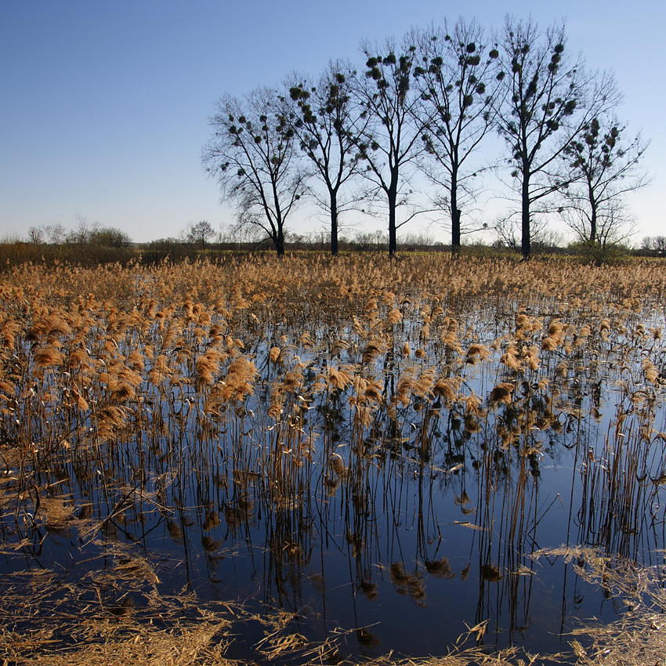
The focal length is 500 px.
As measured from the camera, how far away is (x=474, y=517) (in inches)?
154

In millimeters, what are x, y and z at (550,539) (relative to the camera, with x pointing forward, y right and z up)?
(3631, 1585, -1505)

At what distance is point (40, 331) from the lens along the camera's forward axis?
4938mm

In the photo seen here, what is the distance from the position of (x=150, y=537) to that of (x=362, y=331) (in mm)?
4502

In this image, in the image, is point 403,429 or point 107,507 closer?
point 107,507

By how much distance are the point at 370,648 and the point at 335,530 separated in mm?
1109

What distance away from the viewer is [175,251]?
103 ft

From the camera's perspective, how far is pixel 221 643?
2.68 metres

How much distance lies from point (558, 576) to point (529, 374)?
4887mm

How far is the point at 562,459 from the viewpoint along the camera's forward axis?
490cm

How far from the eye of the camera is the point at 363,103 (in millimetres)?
28719

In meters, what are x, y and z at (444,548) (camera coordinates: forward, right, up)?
(3.57, 0.80, -1.55)

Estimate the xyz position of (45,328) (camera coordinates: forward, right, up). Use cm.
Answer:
(500, -288, 4)

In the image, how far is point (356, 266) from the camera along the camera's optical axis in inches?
774

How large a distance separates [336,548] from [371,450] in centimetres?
146

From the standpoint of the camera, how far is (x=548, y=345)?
550 cm

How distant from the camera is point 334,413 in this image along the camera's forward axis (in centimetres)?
609

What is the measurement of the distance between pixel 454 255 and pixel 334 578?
24.3m

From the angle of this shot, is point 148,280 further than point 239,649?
Yes

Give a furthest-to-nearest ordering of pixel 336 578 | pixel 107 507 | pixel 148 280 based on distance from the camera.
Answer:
pixel 148 280, pixel 107 507, pixel 336 578

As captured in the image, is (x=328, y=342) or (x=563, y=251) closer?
(x=328, y=342)

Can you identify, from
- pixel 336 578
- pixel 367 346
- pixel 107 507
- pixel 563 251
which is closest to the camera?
pixel 336 578

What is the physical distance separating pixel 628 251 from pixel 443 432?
92.4ft
